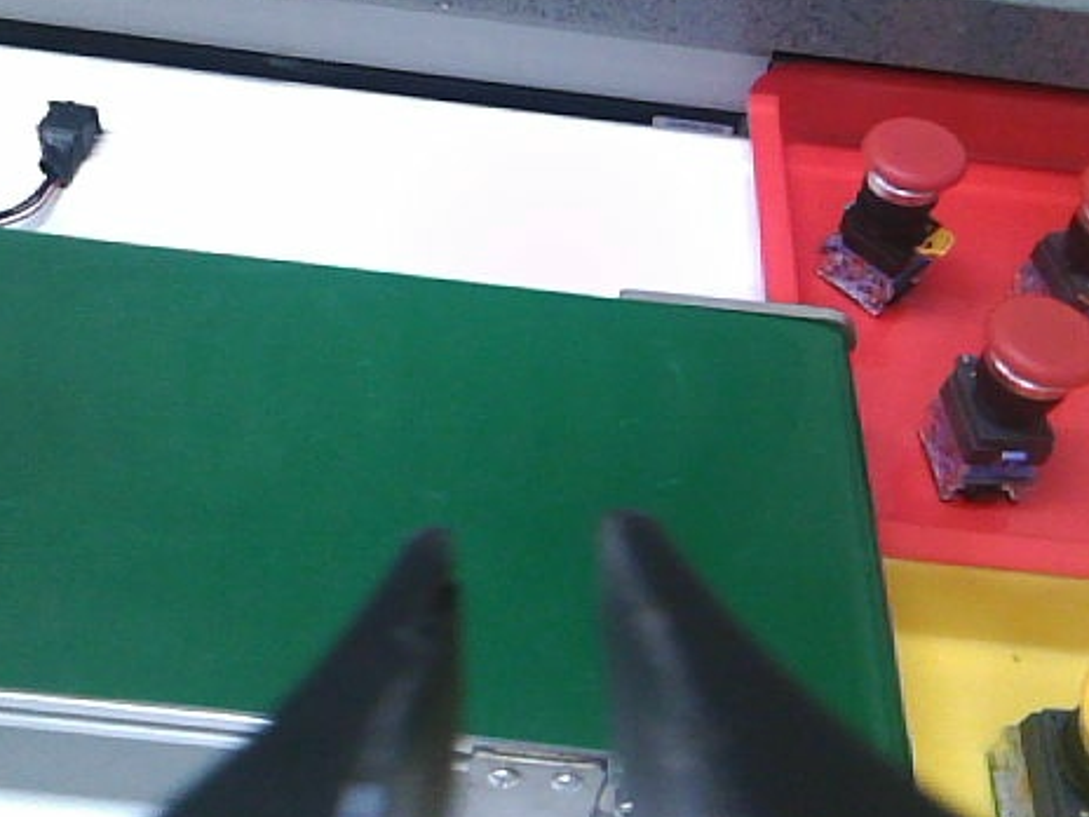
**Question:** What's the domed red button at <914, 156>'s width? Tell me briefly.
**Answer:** The estimated width of the domed red button at <914, 156> is 3.6 centimeters.

